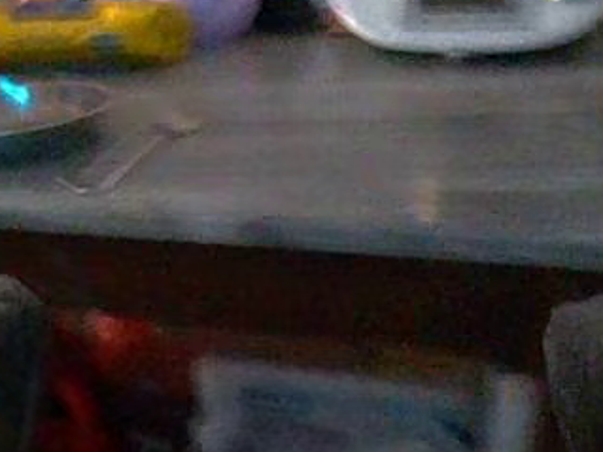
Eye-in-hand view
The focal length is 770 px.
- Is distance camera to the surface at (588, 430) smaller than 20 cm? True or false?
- true
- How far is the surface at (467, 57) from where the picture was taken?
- 77 cm
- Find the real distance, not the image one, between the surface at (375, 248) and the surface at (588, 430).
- 32 cm
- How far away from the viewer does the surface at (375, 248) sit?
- 42 cm
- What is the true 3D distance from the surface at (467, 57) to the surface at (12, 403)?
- 74 cm
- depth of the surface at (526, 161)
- 49 cm
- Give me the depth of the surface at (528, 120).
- 58 cm
